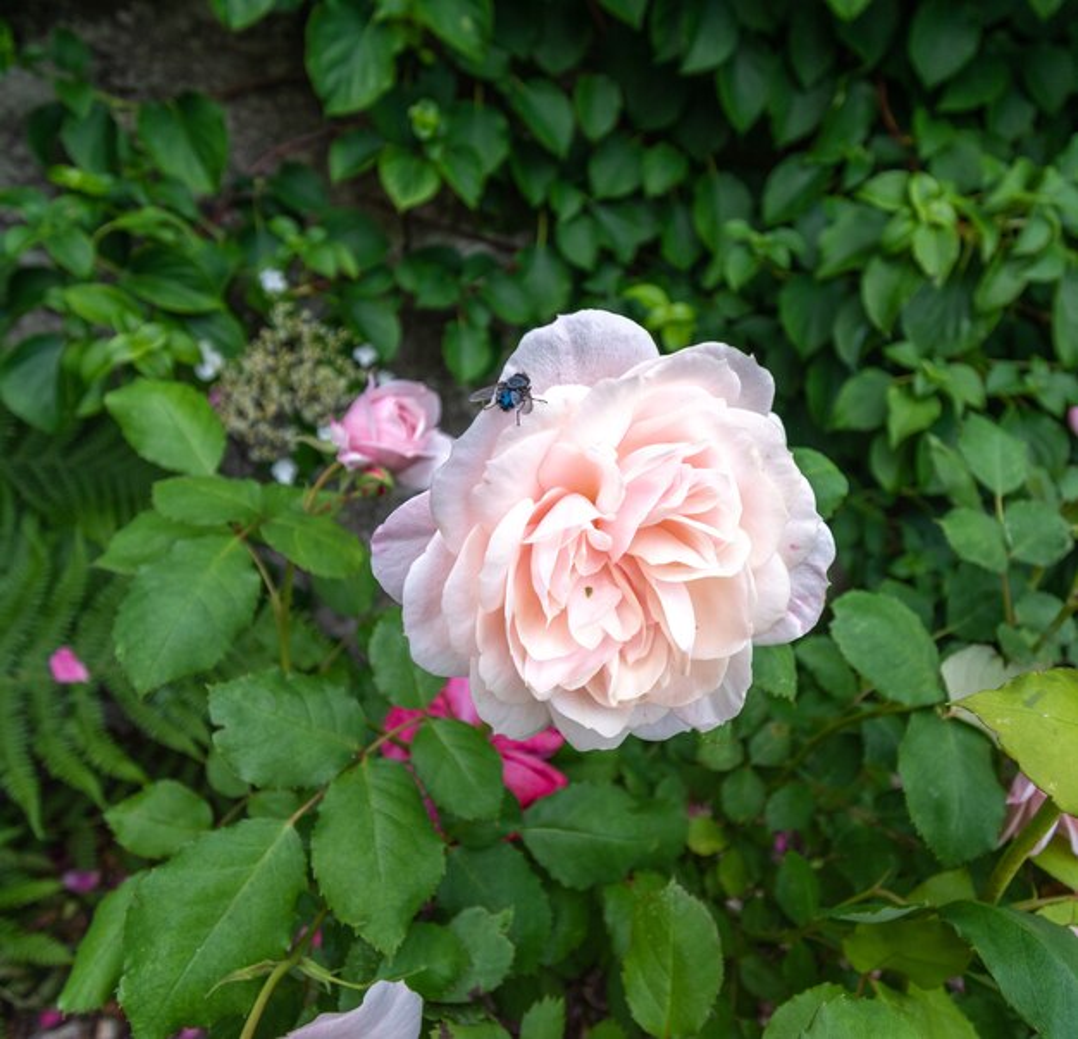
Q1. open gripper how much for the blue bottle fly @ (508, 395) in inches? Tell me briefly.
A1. Looks like 0.4 inches.

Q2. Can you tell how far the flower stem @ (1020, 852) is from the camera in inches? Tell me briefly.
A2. Roughly 10.9 inches from the viewpoint.

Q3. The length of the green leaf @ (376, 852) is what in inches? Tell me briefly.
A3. close to 1.8 inches

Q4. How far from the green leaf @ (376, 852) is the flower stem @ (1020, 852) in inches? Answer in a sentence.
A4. They're about 5.9 inches apart.

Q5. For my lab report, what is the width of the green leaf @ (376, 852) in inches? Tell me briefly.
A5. Roughly 1.2 inches.

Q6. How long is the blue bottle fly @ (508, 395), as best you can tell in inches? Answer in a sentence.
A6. It measures roughly 0.5 inches.

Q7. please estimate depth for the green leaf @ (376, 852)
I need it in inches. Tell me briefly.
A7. Looks like 11.0 inches.

